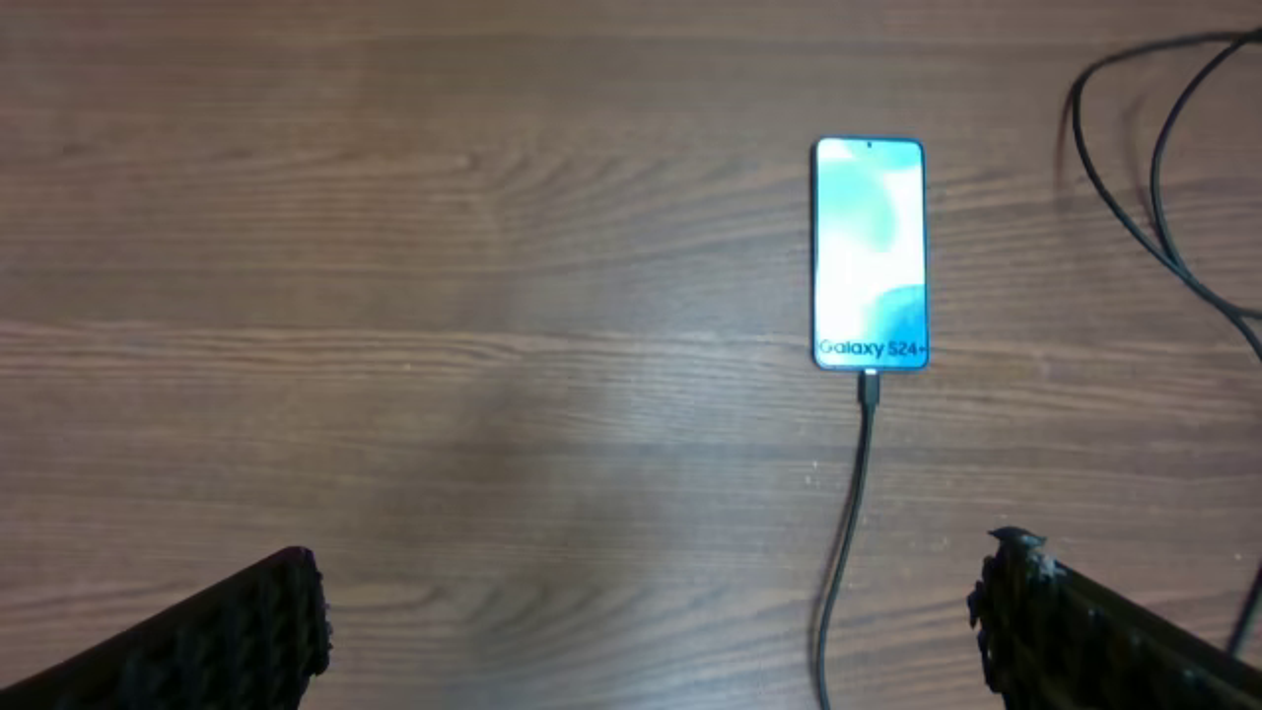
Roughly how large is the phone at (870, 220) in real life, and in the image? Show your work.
Actual size ≈ 15.7 cm
Endpoints: (870, 137), (870, 367)
Size in pixels = 367 − 137 = 230 px
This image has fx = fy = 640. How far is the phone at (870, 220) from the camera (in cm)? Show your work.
Distance = focal length × actual size / size in pixels = 640 × 15.7 / 230 = 43.7 cm
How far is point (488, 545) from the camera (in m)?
0.41
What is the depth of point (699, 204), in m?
0.43
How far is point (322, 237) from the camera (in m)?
0.42
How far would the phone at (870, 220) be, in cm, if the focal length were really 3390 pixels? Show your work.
Distance = focal length × actual size / size in pixels = 3390 × 15.7 / 230 = 231.4 cm
